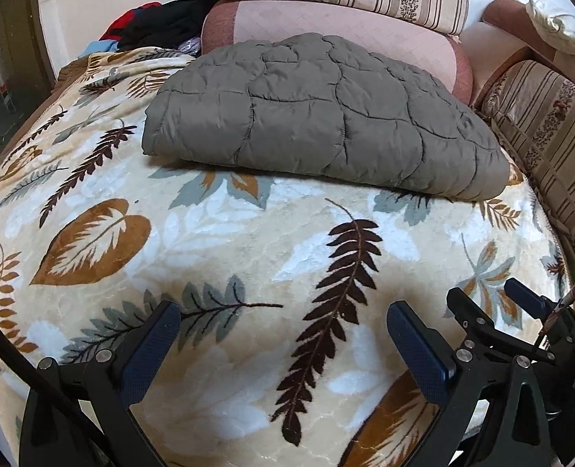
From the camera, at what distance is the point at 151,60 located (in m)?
0.439

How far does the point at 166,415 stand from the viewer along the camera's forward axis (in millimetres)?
134

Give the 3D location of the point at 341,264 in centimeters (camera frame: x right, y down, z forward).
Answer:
(5.1, 2.9, 22.8)

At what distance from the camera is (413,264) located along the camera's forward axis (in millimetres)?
236

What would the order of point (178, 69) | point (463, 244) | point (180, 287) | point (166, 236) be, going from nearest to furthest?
1. point (180, 287)
2. point (166, 236)
3. point (463, 244)
4. point (178, 69)

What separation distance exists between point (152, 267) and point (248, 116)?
17.5 centimetres

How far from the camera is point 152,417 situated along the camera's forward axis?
131 millimetres

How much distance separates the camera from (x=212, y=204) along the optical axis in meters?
0.258

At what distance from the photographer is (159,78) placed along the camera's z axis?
0.427 m

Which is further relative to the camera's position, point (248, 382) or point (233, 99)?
point (233, 99)

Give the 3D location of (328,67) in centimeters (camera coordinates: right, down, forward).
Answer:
(5.2, -20.5, 25.1)

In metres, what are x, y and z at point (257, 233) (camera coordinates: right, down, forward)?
(-0.030, 0.000, 0.240)

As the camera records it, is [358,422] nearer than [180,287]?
Yes

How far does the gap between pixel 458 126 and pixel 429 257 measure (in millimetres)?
201

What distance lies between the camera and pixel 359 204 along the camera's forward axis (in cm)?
27.9

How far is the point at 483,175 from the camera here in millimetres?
250

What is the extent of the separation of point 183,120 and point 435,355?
270 millimetres

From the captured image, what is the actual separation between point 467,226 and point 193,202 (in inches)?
14.20

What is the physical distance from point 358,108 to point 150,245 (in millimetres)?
261

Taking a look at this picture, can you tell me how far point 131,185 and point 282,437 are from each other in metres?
0.314

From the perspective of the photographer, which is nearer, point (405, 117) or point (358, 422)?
point (358, 422)

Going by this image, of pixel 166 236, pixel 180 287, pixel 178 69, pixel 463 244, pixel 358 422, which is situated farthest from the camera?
pixel 178 69

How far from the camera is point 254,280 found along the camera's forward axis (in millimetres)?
211
